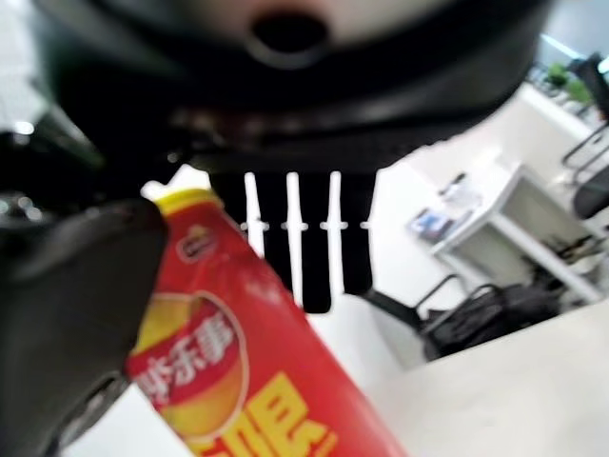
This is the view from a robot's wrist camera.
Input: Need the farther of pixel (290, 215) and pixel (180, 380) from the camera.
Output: Pixel (290, 215)
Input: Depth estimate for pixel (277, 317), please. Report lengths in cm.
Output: ~8.2 cm
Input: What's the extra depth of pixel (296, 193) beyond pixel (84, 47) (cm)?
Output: ~7.3 cm
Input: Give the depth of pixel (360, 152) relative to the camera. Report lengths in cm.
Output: ~6.9 cm
